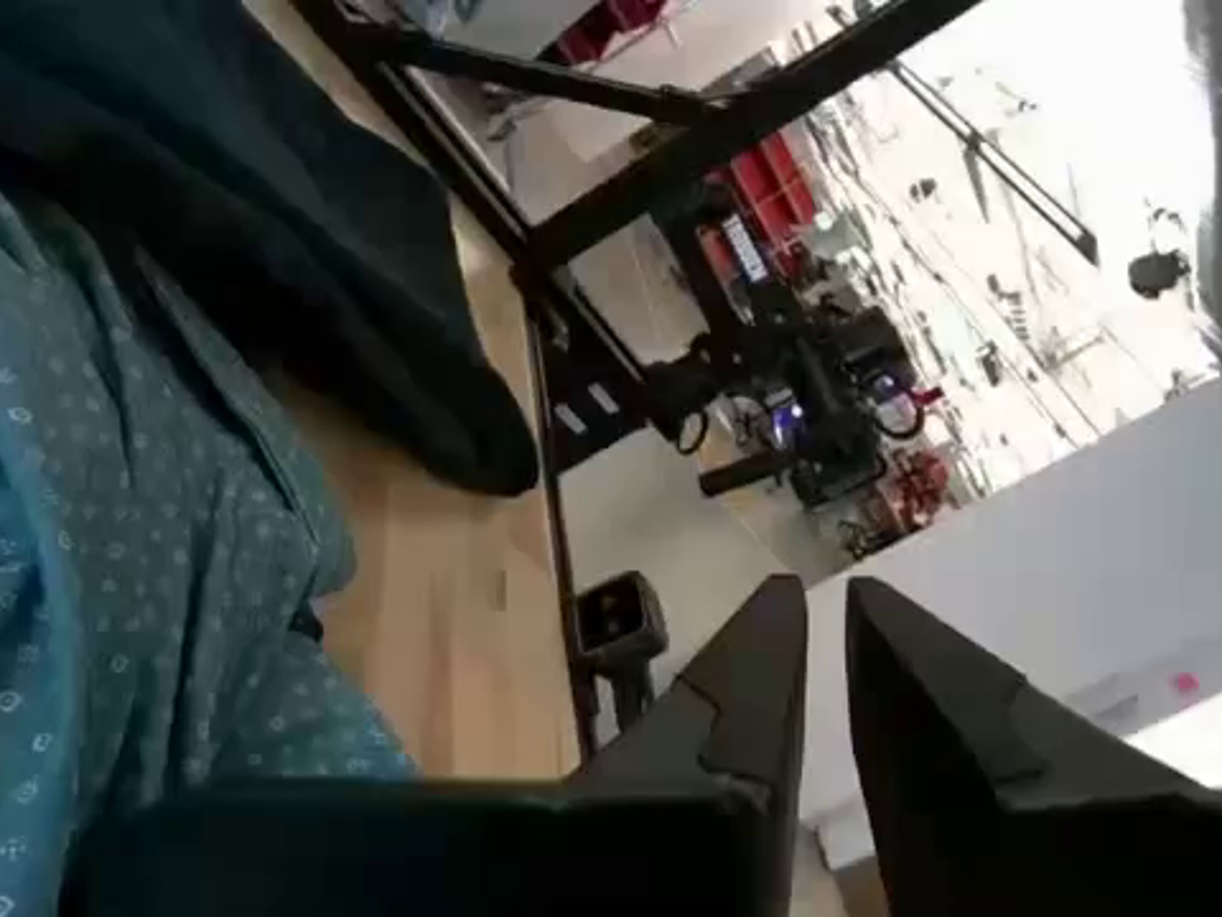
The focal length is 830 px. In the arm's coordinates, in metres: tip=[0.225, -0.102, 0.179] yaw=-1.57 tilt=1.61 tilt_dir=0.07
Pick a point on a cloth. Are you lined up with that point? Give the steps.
Cloth: at (115, 683)
Spot straight below the gripper: left of the picture
Gap right in the picture ≈ -0.036 m, after correcting for the viewing angle (in raw pixels, the point is right of the landing spot)
Gap up in the picture ≈ 0.062 m
Picture right, in the arm's axes = (cos(yaw), sin(yaw)) = (cos(-1.57), sin(-1.57)) = (0.001, -1.000)
Picture up, in the arm's axes = (-sin(yaw), cos(yaw)) = (1.000, 0.001)
Move = gap right × picture right + gap up × picture up = -0.036 × (0.001, -1.000) + 0.062 × (1.000, 0.001) = (0.062, 0.036) m
Target = tip + move = (0.225, -0.102) + (0.062, 0.036) = (0.287, -0.066) m
Length of the move = √(0.062² + 0.036²) = 0.072 m
Lined up (within 0.02 m)? 0.072 ≥ 0.02, so no
